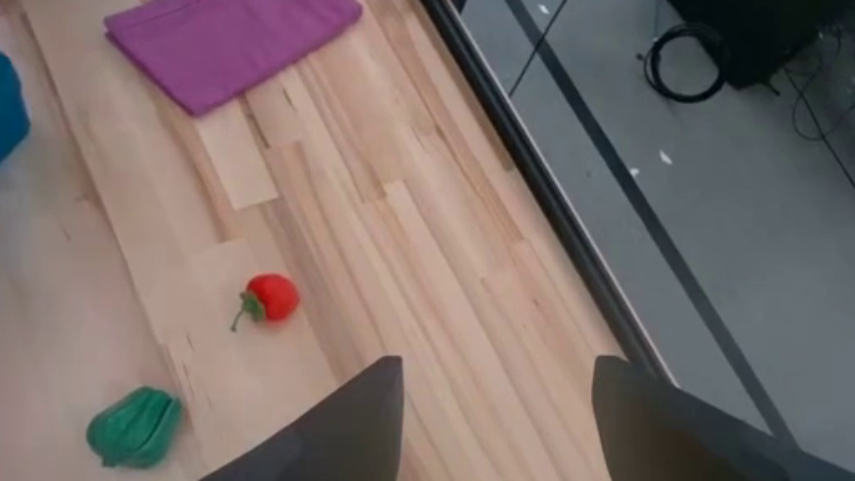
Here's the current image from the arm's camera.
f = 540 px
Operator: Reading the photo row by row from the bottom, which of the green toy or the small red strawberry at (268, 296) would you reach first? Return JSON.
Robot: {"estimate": "the green toy"}
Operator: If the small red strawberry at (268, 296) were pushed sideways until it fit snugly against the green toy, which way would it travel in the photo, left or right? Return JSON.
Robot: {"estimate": "left"}
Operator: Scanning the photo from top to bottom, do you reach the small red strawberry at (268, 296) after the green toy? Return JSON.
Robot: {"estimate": "no"}
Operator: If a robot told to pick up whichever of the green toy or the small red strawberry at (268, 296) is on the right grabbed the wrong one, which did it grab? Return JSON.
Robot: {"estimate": "the green toy"}
